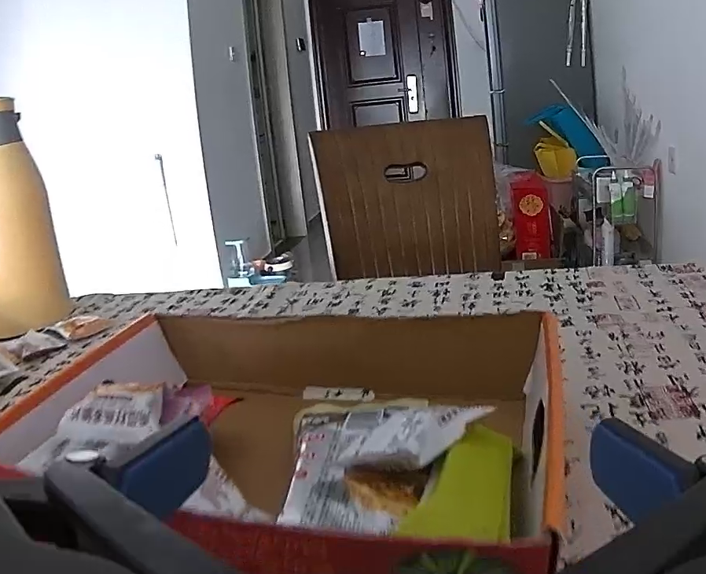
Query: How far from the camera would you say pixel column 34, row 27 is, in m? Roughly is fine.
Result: I'd say 2.73 metres.
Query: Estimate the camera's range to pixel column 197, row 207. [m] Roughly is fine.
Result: Maybe 2.91 metres.
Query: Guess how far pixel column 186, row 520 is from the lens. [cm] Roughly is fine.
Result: Maybe 23 centimetres.
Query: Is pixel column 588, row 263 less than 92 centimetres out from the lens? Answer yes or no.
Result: No
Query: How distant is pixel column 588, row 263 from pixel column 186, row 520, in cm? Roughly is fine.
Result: My estimate is 212 centimetres.
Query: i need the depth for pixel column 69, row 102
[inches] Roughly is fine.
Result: 112 inches, roughly.
